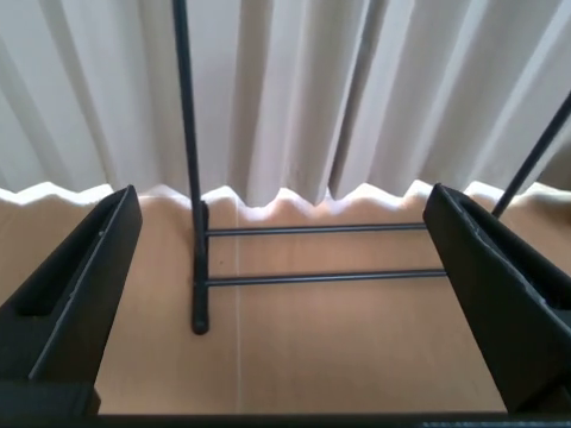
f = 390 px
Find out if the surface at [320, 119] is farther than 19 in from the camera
yes
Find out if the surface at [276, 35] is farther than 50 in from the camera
no
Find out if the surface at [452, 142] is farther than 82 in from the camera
no
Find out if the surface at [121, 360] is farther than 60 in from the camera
no
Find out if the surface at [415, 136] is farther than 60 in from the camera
no
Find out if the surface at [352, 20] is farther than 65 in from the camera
no
